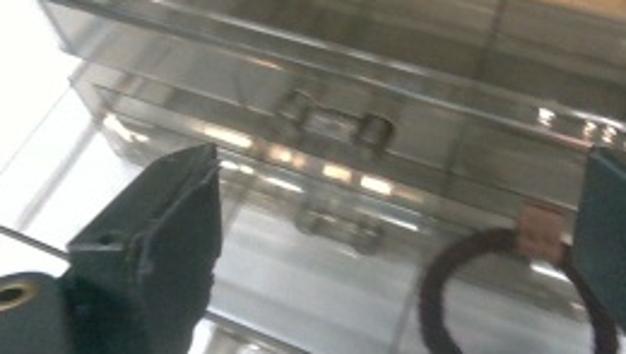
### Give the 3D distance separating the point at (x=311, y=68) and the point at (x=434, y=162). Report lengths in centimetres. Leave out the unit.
4.7

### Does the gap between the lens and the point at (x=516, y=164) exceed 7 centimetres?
yes

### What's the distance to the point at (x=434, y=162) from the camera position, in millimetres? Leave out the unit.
160

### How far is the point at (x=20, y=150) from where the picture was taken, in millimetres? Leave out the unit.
268

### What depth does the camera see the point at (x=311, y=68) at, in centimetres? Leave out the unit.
14.9

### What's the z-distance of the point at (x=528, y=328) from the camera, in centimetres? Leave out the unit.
20.4

